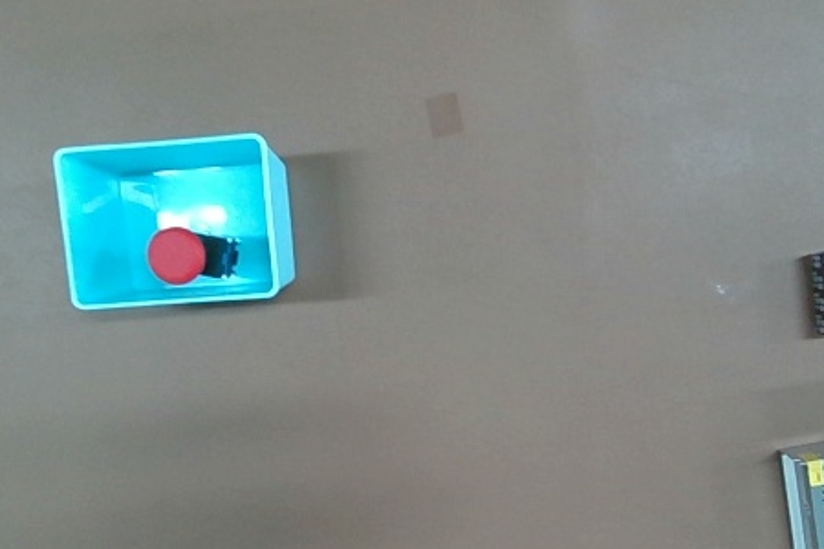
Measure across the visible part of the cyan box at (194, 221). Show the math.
Real size ~ 15.3 cm
Edges: (64, 231), (292, 214)
Size in pixels = sqrt((292 - 64)**2 + (231 - 214)**2) = 229 px
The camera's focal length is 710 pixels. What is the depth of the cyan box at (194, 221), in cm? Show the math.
Distance = focal length * real size / size in pixels = 710 * 15.3 / 229 = 47.4 cm
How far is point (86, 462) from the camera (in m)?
0.570
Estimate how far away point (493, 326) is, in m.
0.547
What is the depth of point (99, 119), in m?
0.537
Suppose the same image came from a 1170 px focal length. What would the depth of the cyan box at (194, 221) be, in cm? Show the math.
Distance = focal length * real size / size in pixels = 1170 * 15.3 / 229 = 78.2 cm
